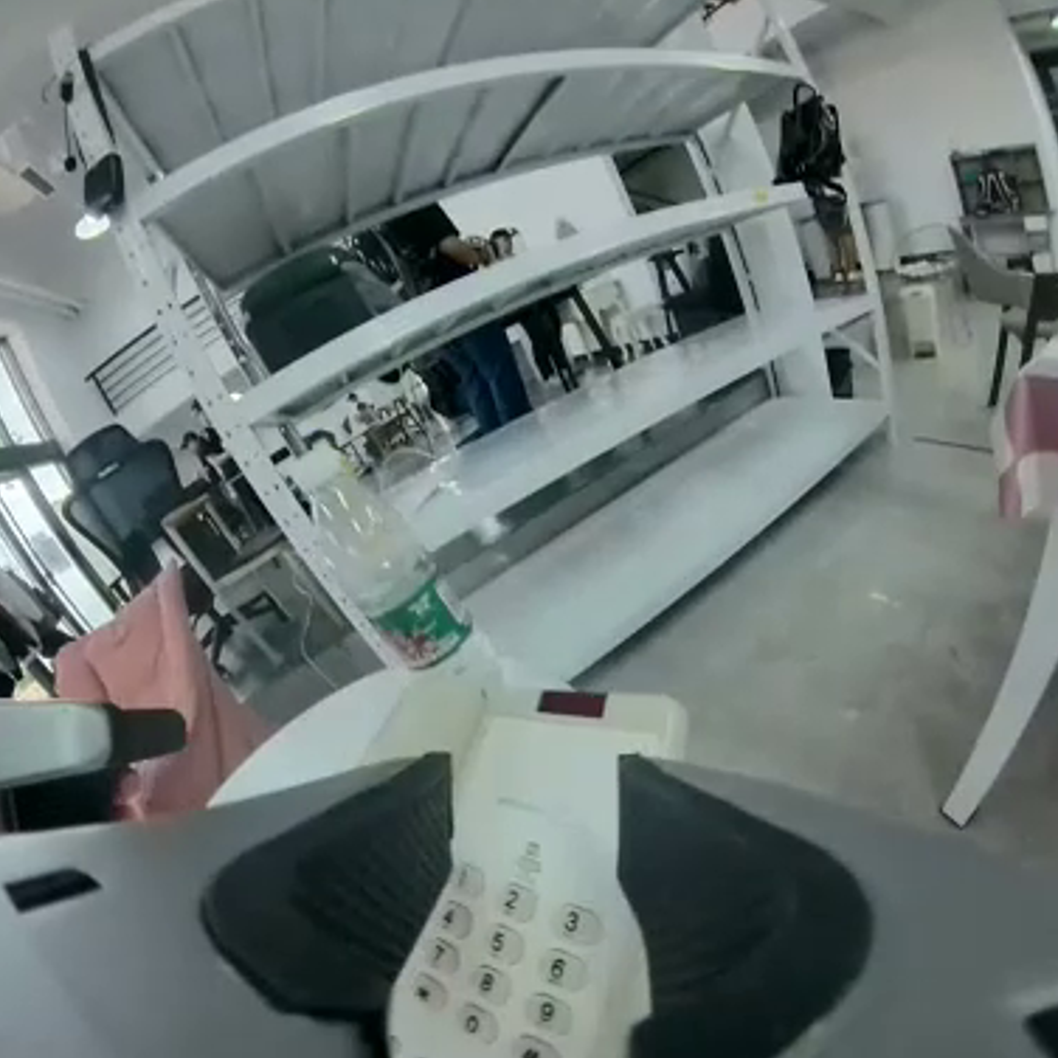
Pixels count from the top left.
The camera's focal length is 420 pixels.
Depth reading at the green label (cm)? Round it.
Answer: 29
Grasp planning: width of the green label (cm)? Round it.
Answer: 5
